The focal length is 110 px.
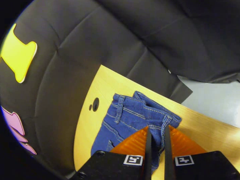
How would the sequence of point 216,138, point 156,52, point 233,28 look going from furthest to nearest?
point 156,52
point 233,28
point 216,138

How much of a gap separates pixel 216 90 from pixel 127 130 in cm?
87.2

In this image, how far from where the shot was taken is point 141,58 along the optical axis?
1.724ft

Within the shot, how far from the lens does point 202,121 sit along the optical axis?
104 mm

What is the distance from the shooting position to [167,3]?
0.246 m

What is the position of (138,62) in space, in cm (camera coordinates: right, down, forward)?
(9.0, -16.0, 52.4)

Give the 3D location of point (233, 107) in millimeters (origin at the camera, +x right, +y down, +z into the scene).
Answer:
(830, 181, 469)

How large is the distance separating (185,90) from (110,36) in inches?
28.99

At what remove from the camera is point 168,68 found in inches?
24.64

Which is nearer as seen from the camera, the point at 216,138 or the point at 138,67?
the point at 216,138

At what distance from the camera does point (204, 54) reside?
38.0cm

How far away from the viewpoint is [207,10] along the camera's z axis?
0.182 m

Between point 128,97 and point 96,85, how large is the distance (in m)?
0.208

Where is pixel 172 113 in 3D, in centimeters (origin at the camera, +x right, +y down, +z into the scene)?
(7.2, 3.9, 13.5)

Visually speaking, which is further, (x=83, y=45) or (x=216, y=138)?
(x=83, y=45)

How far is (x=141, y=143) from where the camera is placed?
0.095 metres

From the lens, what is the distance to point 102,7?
1.075 ft

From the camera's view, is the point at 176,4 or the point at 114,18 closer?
the point at 176,4

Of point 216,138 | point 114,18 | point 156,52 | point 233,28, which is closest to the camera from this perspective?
point 216,138

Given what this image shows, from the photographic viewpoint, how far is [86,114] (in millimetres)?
389

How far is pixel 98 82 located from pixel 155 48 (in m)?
0.351

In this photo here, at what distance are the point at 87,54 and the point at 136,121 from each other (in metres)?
0.346

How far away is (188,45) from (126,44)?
11.59 inches
